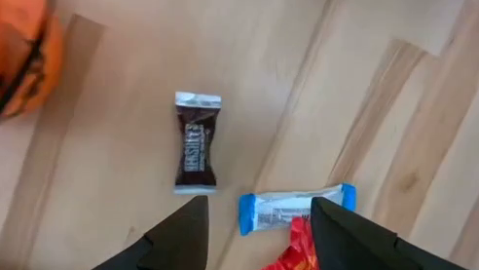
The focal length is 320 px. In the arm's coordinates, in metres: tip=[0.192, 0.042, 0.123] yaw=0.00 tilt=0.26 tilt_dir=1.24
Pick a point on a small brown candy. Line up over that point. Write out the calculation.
Small brown candy: at (196, 152)
Going straight down, the gripper lands at: (231, 162)
Error right in the image ≈ -0.027 m
Error up in the image ≈ 0.010 m
Image right, in the arm's axes = (cos(yaw), sin(yaw)) = (cos(0.00), sin(0.00)) = (1.000, 0.000)
Image up, in the arm's axes = (-sin(yaw), cos(yaw)) = (0.000, 1.000)
Move = error right * image right + error up * image up = -0.027 * (1.000, 0.000) + 0.010 * (0.000, 1.000) = (-0.027, 0.010) m
Goal = tip + move = (0.192, 0.042) + (-0.027, 0.010) = (0.165, 0.052) m
Distance to move = sqrt((-0.027)^2 + 0.010^2) = 0.029 m
Lined up to begin with (within 0.02 m)? 0.029 >= 0.02, so no
